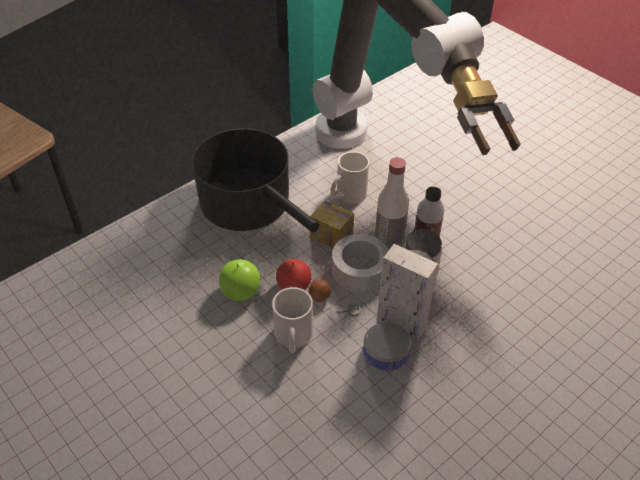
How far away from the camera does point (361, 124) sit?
1.697 m

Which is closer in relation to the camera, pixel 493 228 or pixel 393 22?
pixel 493 228

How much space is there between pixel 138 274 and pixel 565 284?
2.759ft

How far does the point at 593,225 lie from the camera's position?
1524 mm

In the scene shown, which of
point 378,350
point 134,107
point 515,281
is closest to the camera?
point 378,350

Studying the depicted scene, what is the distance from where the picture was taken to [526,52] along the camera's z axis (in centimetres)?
197.0

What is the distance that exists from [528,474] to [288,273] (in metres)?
0.540

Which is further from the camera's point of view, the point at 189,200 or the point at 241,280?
the point at 189,200

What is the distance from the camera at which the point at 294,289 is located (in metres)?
1.295

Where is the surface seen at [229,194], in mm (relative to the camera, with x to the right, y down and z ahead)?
(-179, -90, 1429)

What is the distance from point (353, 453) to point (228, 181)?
695 mm

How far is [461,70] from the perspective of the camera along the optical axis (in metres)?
1.329

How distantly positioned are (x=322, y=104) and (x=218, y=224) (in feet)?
1.225

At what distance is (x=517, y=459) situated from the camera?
45.90 inches

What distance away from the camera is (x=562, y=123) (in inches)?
69.26

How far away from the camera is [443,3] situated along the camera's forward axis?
124.09 inches

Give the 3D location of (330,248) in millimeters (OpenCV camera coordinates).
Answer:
(21, 17, 1476)
